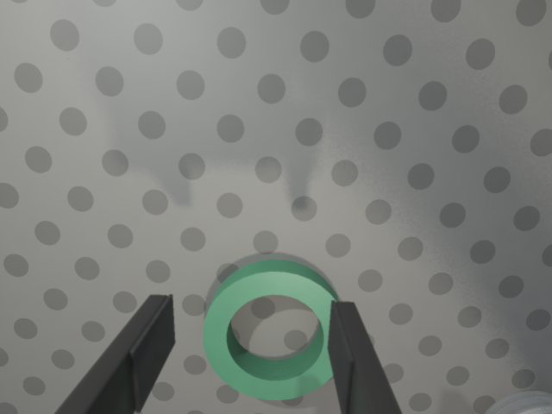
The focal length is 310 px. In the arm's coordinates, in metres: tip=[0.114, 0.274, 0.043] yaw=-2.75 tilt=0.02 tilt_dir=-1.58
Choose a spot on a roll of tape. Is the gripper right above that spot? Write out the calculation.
Roll of tape: at (256, 368)
Spot straight below the gripper: (263, 237)
Offset right in the image ≈ -0.003 m
Offset up in the image ≈ -0.109 m
Image right, in the arm's axes = (cos(yaw), sin(yaw)) = (cos(-2.75), sin(-2.75)) = (-0.924, -0.382)
Image up, in the arm's axes = (-sin(yaw), cos(yaw)) = (0.382, -0.924)
Move = offset right × image right + offset up × image up = -0.003 × (-0.924, -0.382) + (-0.109) × (0.382, -0.924) = (-0.039, 0.102) m
Goal = tip + move = (0.114, 0.274) + (-0.039, 0.102) = (0.075, 0.376) m
Distance to move = √((-0.039)² + 0.102²) = 0.109 m
Lined up (within 0.02 m)? 0.109 ≥ 0.02, so no
